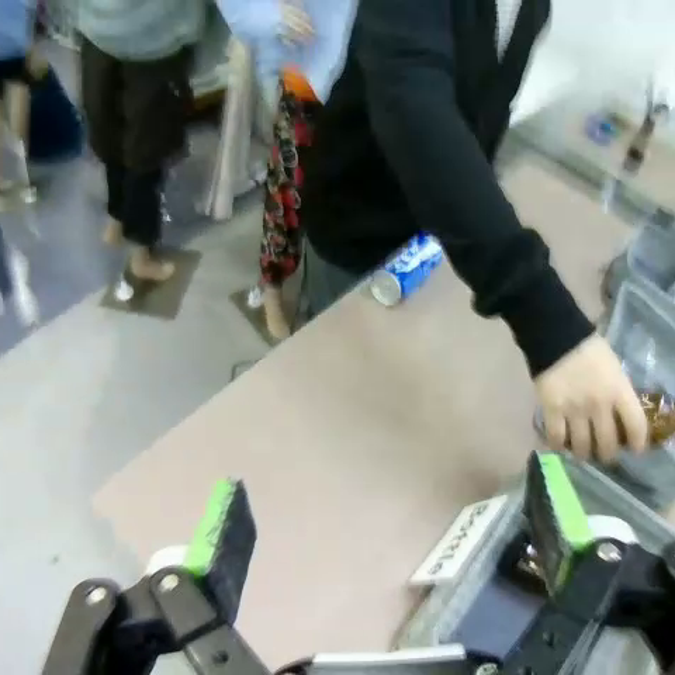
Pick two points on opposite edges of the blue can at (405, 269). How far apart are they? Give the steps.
True size: about 5.7 cm
Edges: (394, 257), (421, 286)
Size in the image = sqrt((421 - 394)^2 + (286 - 257)^2) = 40 px
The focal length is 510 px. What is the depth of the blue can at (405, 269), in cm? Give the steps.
Distance = focal length * true size / size in the image = 510 * 5.7 / 40 = 72.7 cm
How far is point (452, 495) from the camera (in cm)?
54.3
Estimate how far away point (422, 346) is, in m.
0.681
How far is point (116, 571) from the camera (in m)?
1.143
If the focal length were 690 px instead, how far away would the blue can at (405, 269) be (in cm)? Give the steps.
Distance = focal length * true size / size in the image = 690 * 5.7 / 40 = 98.3 cm
